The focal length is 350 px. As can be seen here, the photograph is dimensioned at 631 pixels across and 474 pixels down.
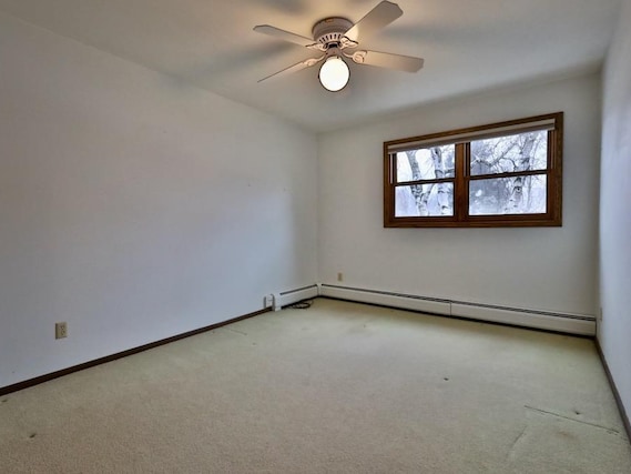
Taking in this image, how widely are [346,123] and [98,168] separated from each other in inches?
116

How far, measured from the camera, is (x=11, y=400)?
2.03 metres

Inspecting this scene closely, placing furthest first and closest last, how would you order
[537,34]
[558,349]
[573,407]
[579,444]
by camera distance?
[558,349]
[537,34]
[573,407]
[579,444]

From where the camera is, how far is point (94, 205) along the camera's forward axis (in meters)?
2.53

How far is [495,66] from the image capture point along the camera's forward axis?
2919 mm

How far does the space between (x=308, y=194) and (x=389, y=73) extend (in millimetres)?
2099

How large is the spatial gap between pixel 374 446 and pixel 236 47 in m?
2.67

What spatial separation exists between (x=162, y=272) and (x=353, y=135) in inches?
116

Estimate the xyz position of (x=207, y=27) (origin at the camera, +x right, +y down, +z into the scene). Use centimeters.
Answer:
(-71, -137, 223)

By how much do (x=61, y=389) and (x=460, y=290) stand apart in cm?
366

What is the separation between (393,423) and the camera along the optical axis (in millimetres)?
1861

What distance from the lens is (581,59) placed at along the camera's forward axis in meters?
2.84

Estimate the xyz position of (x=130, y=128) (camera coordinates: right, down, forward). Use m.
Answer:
(-1.50, -0.88, 2.74)

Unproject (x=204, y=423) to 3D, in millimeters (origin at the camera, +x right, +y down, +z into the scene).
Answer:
(-596, 1000, 1827)

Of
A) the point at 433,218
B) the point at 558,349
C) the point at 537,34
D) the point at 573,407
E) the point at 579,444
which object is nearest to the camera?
the point at 579,444

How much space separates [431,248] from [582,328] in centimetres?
151

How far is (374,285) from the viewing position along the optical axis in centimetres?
446

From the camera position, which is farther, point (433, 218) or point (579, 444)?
point (433, 218)

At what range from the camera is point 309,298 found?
15.5 ft

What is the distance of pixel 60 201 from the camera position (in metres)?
2.35

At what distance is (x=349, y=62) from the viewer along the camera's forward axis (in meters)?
2.76

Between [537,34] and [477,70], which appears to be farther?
[477,70]

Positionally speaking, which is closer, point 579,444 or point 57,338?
point 579,444
